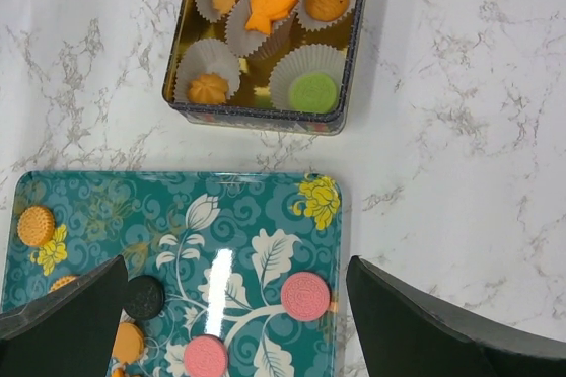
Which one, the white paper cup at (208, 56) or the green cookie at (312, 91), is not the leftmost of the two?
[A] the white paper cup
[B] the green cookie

B

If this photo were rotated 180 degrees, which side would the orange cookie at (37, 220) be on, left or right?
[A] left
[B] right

B

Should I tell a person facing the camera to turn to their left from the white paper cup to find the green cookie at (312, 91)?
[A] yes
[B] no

A

